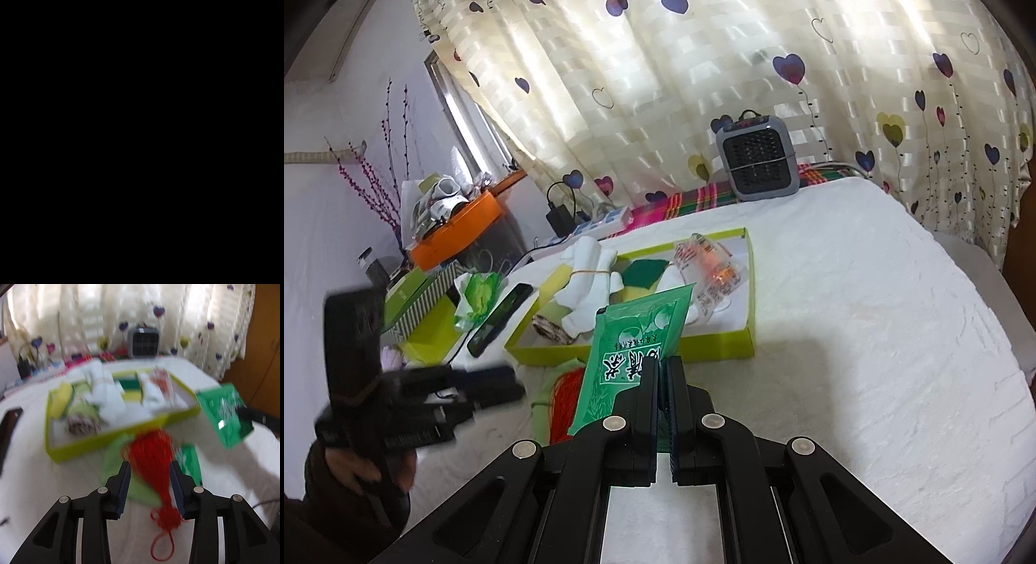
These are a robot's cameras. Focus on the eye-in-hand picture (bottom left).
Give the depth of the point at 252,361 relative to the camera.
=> 63 cm
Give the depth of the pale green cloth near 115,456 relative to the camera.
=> 17 cm
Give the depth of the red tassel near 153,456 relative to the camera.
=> 16 cm
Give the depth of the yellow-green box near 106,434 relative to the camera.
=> 17 cm
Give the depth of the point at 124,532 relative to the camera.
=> 11 cm
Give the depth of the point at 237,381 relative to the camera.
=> 79 cm
